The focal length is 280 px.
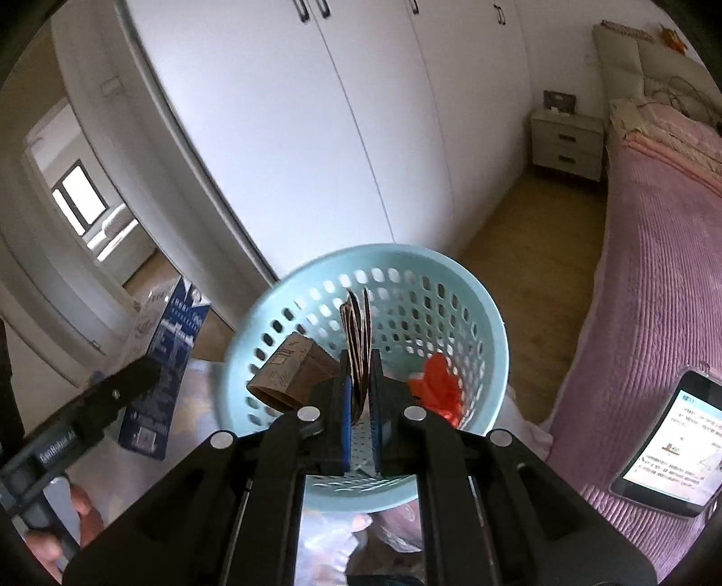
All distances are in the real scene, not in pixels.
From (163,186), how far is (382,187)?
782 mm

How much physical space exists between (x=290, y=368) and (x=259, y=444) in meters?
0.09

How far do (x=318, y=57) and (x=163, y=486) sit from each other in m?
0.68

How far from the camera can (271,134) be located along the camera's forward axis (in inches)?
17.80

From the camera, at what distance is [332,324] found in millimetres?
370

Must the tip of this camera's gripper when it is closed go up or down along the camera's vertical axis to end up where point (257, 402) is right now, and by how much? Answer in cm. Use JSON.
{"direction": "down", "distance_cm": 8.1}

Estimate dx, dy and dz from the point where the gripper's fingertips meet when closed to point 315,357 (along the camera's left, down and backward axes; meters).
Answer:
(0.030, 0.005, -0.046)

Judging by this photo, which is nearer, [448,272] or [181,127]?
[448,272]

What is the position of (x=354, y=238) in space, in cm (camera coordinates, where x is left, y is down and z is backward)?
(1.5, -14.4, -72.2)

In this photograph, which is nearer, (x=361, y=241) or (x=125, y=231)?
(x=361, y=241)

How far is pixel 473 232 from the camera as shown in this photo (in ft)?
4.18

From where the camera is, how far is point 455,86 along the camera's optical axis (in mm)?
771

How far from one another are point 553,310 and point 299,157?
1.02 meters

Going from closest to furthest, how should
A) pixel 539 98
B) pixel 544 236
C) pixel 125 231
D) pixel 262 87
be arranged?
pixel 262 87, pixel 544 236, pixel 539 98, pixel 125 231

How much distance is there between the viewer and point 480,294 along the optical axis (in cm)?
23.0

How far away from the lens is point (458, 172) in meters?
0.98

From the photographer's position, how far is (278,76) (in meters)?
0.40

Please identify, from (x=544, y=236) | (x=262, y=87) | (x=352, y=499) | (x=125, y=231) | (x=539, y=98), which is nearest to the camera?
(x=352, y=499)

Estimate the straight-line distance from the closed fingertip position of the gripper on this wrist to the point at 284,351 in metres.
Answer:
0.07

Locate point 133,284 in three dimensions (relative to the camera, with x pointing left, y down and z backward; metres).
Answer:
(2.861, -0.114, -2.647)

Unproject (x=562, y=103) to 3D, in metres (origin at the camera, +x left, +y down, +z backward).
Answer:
(-1.377, -1.299, -1.178)

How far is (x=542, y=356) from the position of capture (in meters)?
0.81

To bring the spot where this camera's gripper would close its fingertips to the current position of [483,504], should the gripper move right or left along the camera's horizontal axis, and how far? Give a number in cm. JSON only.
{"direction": "right", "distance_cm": 3.2}

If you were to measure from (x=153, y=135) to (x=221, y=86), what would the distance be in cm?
53.5

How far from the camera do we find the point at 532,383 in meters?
0.76

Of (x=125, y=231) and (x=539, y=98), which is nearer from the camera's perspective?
(x=539, y=98)

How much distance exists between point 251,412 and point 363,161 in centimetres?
61.2
